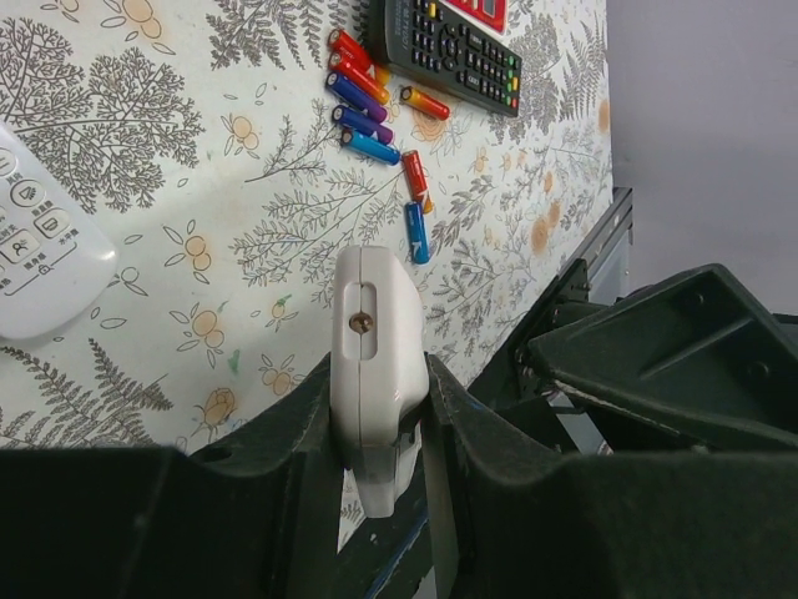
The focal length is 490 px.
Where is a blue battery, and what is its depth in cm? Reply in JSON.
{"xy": [414, 211], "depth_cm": 32.9}
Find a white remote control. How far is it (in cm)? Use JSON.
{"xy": [56, 256], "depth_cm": 16.2}
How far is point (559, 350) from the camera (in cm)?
14.7
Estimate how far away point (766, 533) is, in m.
0.03
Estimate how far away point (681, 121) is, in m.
0.61
